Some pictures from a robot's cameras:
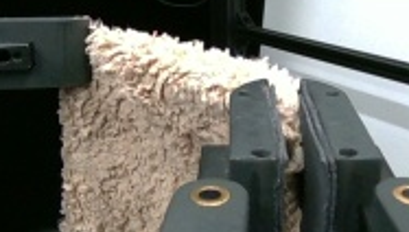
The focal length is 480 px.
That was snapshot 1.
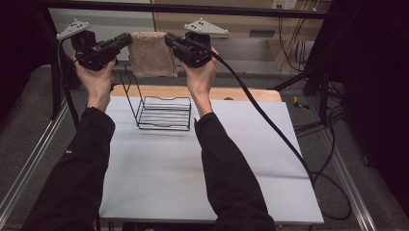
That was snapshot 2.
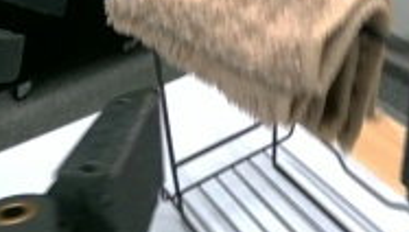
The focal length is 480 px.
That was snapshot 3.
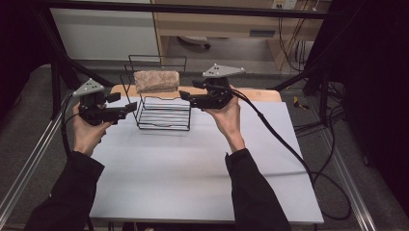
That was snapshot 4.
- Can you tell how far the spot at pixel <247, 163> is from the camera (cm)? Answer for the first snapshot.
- 7.9 centimeters.
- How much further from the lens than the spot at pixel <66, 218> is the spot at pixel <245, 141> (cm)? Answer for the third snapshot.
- 42.7 centimeters.
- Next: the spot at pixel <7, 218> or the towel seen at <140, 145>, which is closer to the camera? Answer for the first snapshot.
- The towel seen at <140, 145>.
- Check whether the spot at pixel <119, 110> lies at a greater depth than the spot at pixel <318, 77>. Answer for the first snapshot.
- No.
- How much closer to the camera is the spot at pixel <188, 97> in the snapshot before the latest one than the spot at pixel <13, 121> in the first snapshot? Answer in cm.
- 82.8 centimeters.
